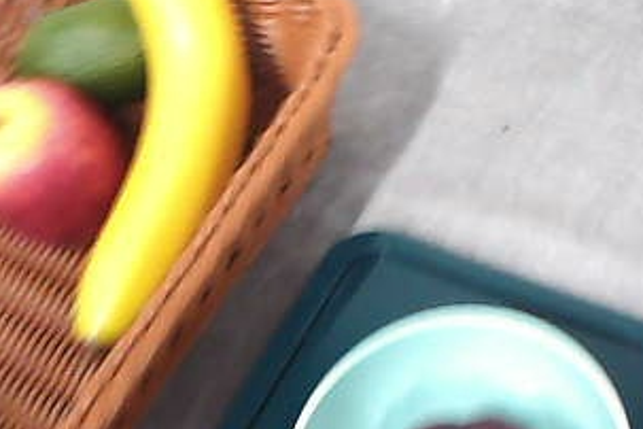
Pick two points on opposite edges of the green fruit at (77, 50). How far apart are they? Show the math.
True size ≈ 4.3 cm
Endpoints: (63, 9), (95, 99)
Size in pixels = √((95 − 63)² + (99 − 9)²) = 96 px
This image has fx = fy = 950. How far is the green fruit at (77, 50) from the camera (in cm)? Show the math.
Depth = focal length × true size / size in pixels = 950 × 4.3 / 96 = 42.6 cm
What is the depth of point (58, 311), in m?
0.44
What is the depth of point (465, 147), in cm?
44.8
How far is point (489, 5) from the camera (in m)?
0.48
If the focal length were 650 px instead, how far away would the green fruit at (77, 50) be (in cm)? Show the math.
Depth = focal length × true size / size in pixels = 650 × 4.3 / 96 = 29.1 cm
